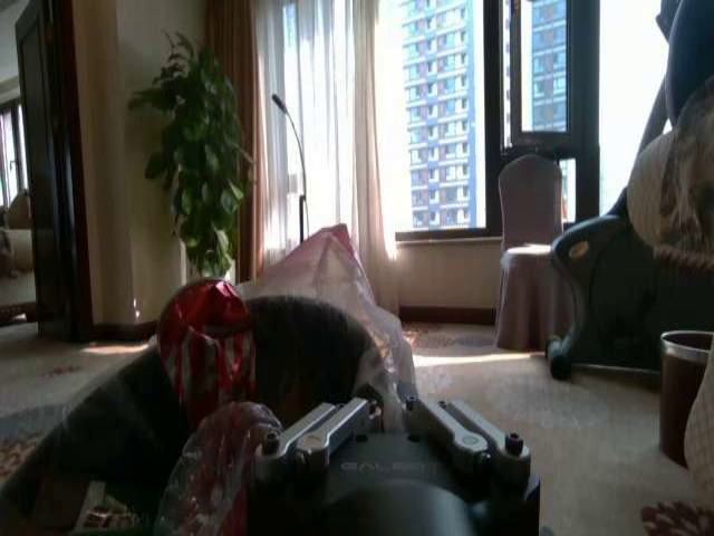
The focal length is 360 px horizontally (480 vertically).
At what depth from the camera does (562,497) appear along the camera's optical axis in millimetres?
887

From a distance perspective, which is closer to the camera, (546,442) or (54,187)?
(546,442)

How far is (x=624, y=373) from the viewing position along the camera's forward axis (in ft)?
5.250

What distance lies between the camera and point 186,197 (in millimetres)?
2542

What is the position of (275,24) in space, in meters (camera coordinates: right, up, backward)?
(-0.746, 1.668, -3.197)

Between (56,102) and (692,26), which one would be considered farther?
(56,102)

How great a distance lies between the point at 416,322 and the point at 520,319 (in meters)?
0.930

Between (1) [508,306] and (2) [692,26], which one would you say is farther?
(1) [508,306]

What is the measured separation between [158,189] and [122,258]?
0.489 metres

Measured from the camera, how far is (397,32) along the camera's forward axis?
9.630 feet

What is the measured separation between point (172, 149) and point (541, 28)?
8.741 ft

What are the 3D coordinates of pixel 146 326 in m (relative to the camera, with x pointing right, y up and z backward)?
(-1.614, -0.291, -2.745)

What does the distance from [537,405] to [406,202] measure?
182.7cm

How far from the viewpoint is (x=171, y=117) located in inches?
117.49

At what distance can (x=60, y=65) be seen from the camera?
265.3 centimetres

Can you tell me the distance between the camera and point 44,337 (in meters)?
2.936

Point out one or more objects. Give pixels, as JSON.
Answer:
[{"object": "pinkish bag", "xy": [324, 269]}]

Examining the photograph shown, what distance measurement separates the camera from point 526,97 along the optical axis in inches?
98.18
